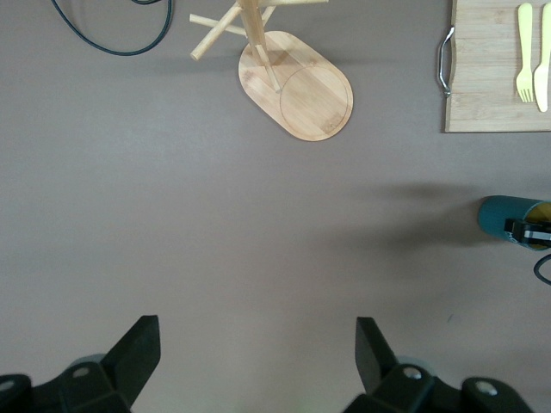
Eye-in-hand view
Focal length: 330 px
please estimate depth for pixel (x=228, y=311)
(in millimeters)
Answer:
658
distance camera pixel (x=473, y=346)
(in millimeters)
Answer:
662
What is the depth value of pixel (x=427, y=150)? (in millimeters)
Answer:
607
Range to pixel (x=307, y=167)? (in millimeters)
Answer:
615
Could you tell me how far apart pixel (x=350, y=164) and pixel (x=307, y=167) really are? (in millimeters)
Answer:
79
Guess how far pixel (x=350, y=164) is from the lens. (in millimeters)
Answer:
613
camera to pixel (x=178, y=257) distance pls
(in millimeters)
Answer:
643
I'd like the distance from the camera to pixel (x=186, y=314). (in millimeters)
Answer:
660
